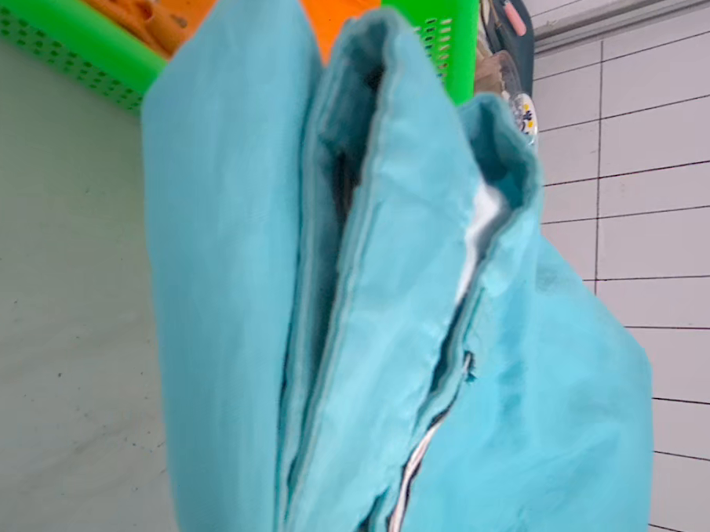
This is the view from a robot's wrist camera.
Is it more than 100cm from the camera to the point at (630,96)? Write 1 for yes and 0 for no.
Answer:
0
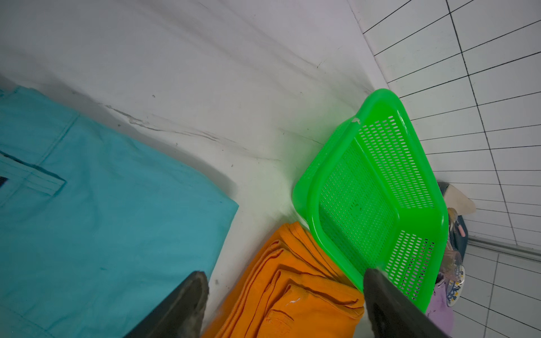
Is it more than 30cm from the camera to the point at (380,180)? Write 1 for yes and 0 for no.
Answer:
1
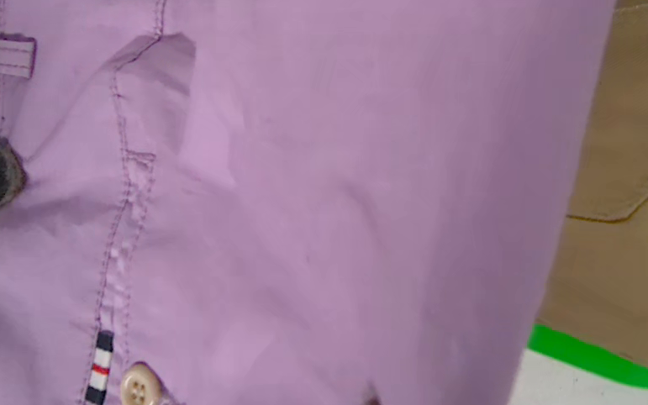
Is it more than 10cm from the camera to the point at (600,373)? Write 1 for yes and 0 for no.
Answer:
1
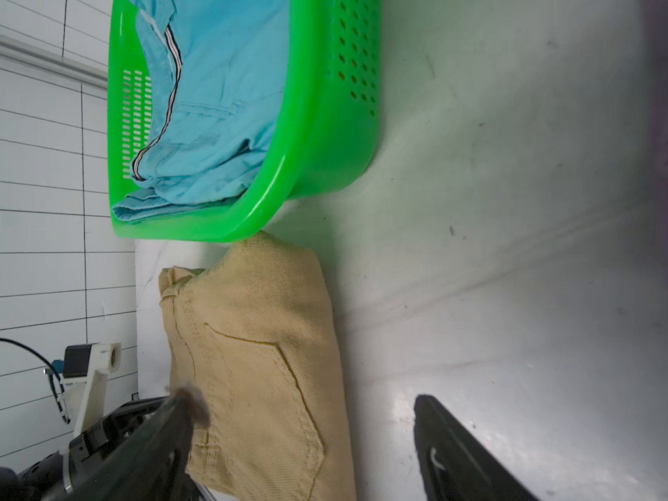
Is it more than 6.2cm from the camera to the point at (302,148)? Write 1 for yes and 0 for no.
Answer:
1
